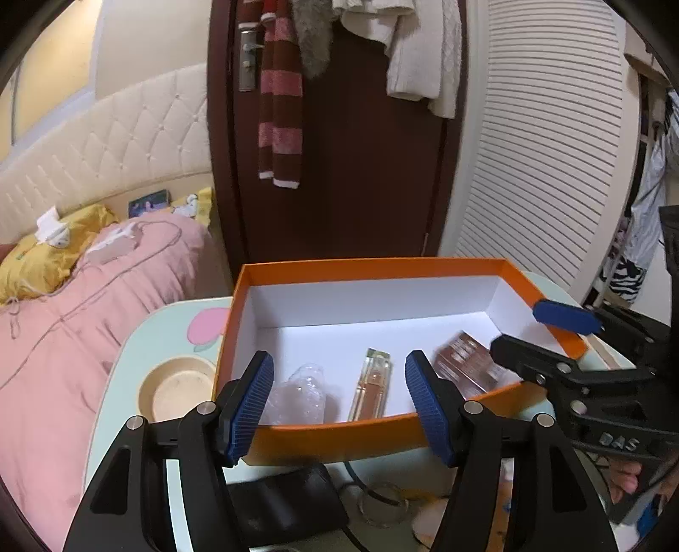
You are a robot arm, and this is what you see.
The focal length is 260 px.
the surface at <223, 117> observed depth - 22in.
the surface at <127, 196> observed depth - 23in.
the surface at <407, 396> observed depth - 7in.
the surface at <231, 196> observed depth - 28in.
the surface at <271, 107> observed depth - 20in.
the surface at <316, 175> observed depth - 29in.
